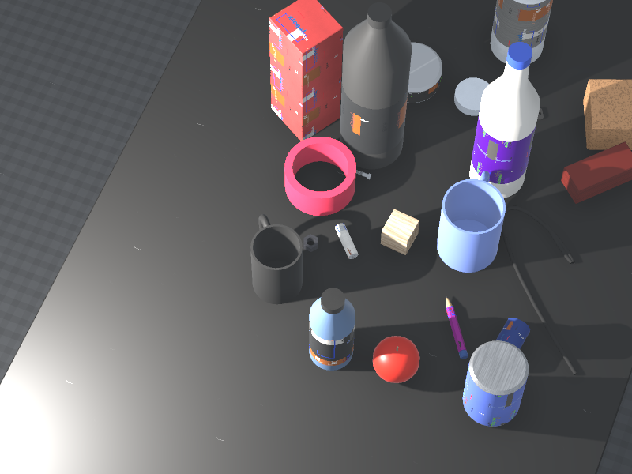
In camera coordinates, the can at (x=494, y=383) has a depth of 2.21 metres.
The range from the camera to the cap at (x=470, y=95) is 2.52 metres.
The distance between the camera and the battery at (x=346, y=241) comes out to 2.42 metres.
